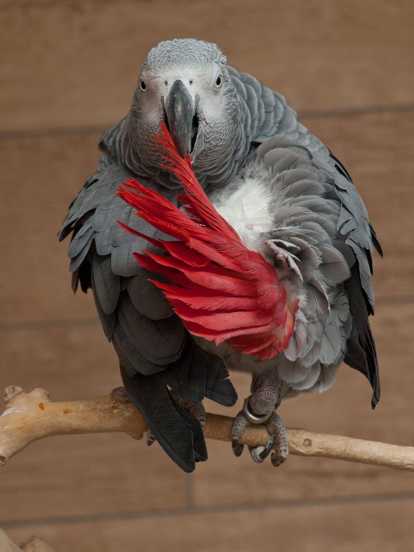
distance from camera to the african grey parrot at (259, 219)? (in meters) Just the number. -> 0.598
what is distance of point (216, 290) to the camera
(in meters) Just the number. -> 0.542
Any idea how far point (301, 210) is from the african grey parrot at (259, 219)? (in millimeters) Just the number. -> 25
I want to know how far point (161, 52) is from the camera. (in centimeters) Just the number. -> 58.7
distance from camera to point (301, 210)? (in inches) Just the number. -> 23.2
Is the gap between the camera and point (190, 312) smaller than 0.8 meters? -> yes
